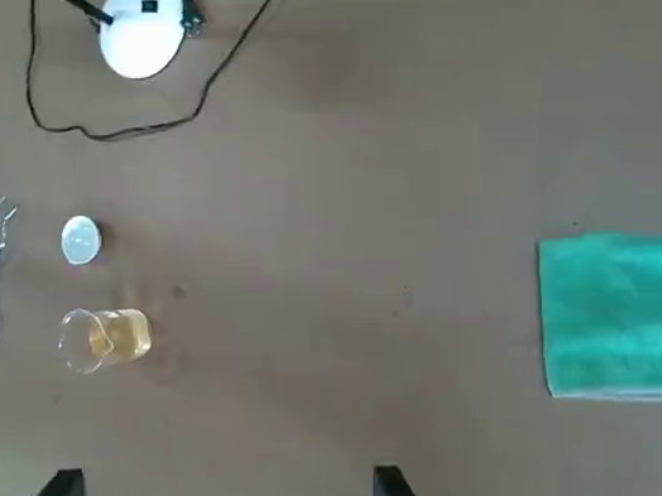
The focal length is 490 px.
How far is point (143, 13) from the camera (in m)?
0.609
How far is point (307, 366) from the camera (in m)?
0.567
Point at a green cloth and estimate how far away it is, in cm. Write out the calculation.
Position in the image: (600, 278)
Edge pixels: (601, 234), (601, 396)
Size in the image = 396 - 234 = 162 px
Real size ≈ 14.5 cm
Depth = focal length · real size / size in the image = 490 · 14.5 / 162 = 43.9 cm
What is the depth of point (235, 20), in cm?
59.1
